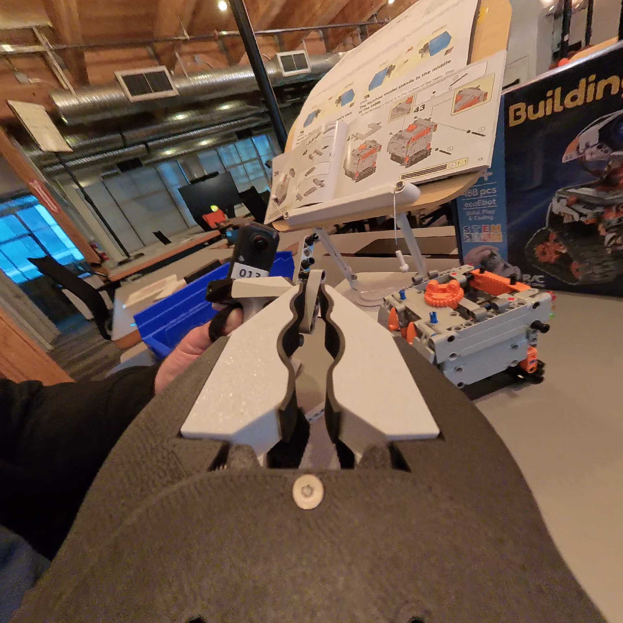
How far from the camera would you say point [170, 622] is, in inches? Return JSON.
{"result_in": 1.4}
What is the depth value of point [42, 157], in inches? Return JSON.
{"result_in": 164.4}
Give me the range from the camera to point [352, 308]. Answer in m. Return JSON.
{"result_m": 0.111}
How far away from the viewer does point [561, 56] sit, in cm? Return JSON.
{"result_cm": 213.2}
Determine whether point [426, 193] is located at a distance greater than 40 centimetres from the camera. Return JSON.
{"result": false}
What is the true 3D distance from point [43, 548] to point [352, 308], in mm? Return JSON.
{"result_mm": 394}
